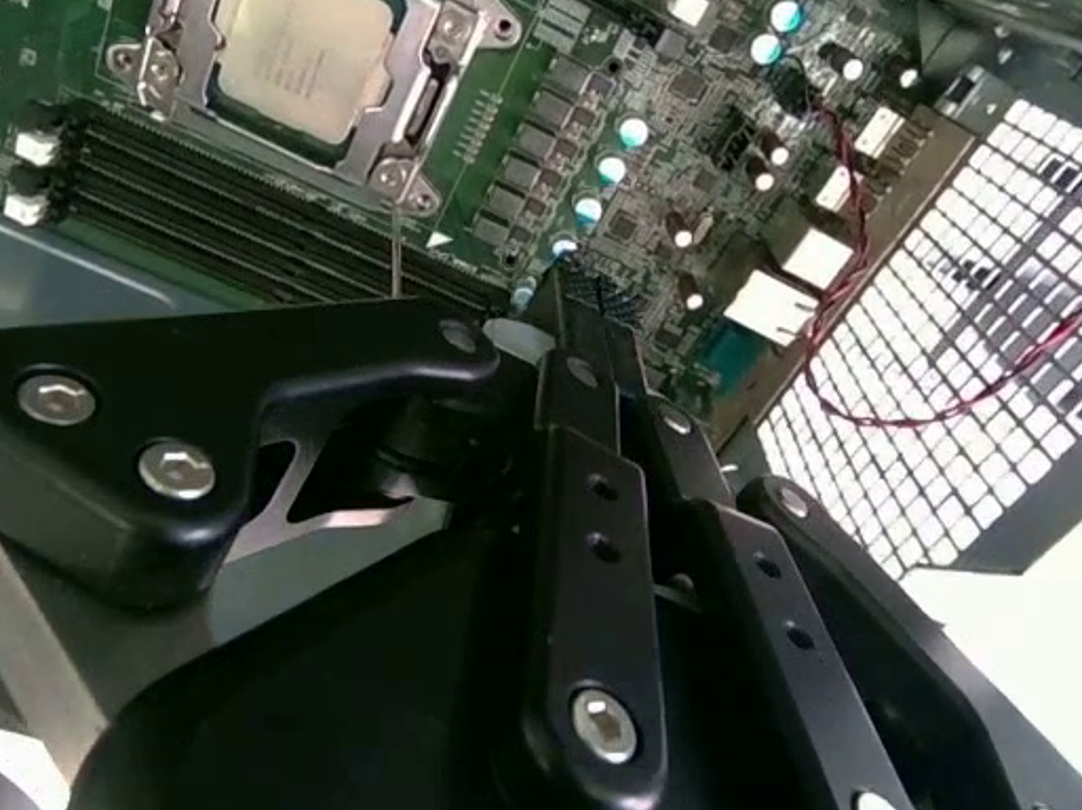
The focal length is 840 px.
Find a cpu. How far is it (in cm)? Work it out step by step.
Location: (311, 43)
Edges: (222, 8), (384, 89)
Size in pixels = sqrt((384 - 222)^2 + (89 - 8)^2) = 181 px
True size: about 4.7 cm
Depth = focal length * true size / size in pixels = 840 * 4.7 / 181 = 21.8 cm
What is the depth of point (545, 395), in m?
0.111
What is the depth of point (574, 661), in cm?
6.7
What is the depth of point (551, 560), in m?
0.077
